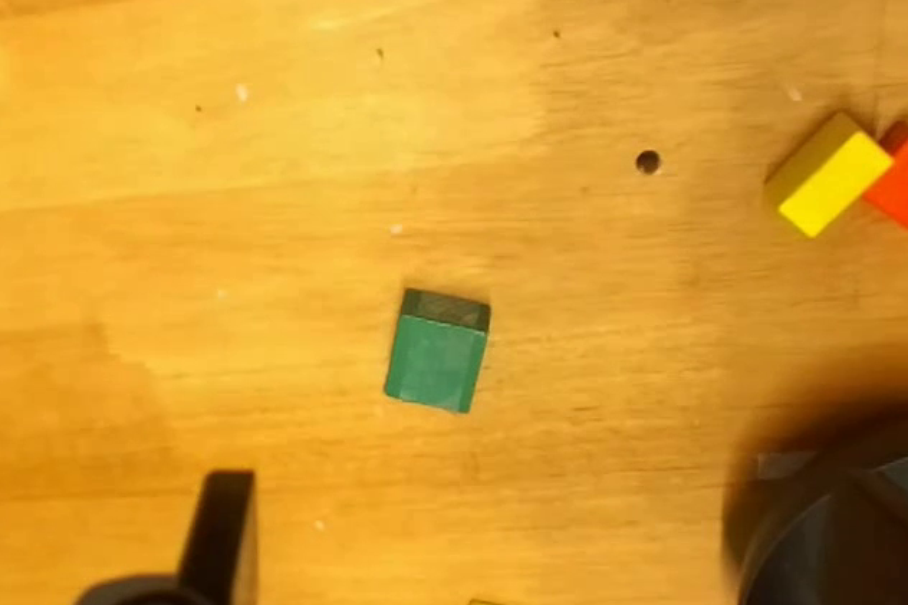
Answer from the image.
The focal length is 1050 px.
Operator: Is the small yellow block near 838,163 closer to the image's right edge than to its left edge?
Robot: Yes.
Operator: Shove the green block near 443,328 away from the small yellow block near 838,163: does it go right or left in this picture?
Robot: Left.
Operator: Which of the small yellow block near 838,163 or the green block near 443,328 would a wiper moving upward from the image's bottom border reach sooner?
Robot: The green block.
